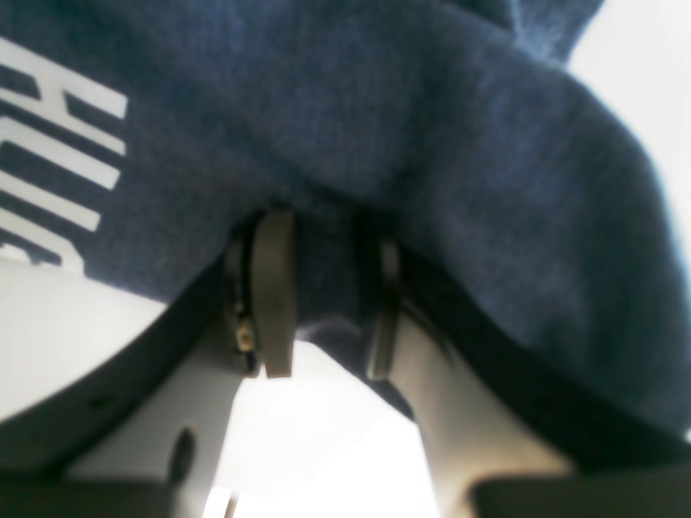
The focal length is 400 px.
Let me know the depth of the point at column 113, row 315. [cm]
13.7 cm

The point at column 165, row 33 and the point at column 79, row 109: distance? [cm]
2.9 cm

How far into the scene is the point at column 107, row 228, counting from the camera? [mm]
107 mm

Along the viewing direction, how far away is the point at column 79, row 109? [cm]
9.6 cm

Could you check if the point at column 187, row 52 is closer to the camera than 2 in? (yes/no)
no

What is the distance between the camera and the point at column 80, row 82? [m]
0.093 m

